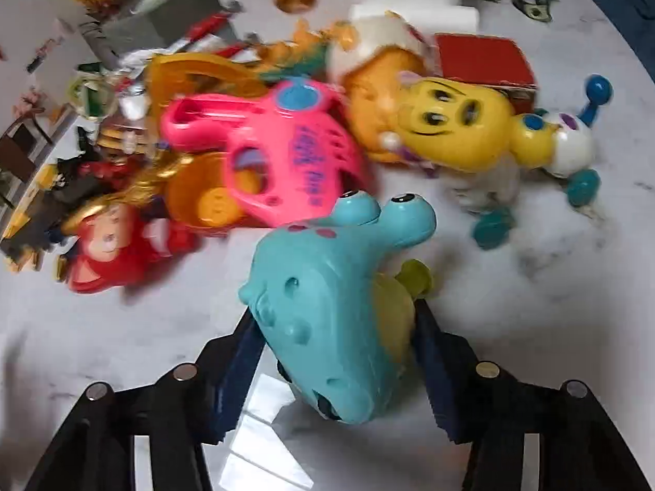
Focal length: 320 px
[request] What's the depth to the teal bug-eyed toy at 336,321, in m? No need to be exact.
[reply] Estimated at 0.08 m.
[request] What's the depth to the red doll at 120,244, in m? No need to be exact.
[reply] Estimated at 0.14 m.
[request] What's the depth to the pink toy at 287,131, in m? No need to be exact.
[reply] Estimated at 0.14 m.
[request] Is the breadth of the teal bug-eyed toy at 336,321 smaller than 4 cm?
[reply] No
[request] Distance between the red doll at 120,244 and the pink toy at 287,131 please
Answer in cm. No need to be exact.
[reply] I get 11 cm.
